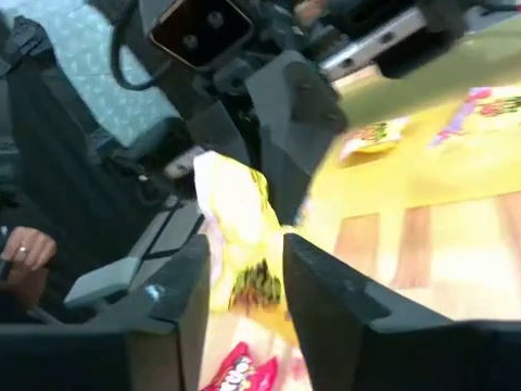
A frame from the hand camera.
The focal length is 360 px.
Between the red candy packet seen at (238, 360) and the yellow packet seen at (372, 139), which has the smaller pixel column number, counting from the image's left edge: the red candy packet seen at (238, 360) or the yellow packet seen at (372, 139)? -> The red candy packet
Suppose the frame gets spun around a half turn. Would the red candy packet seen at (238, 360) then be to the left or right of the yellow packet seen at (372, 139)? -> Right
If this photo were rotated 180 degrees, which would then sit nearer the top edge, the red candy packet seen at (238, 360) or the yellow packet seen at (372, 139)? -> The red candy packet
